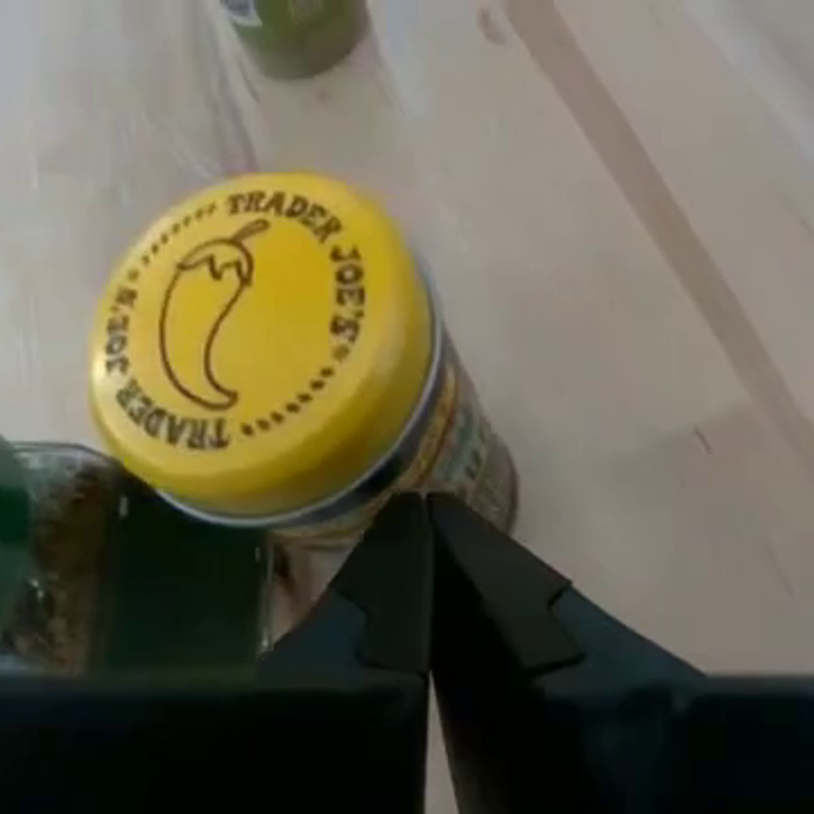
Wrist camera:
Scanning upward from the bottom edge of the image, which of the yellow lid or the green jar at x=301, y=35 do you hit last?
Answer:
the green jar
To touch the yellow lid, would the camera have to travel farther than the green jar is from it?
Answer:
no
Turning the picture 90 degrees anticlockwise into portrait, which half would hold the yellow lid, the top or bottom?
Answer:
bottom
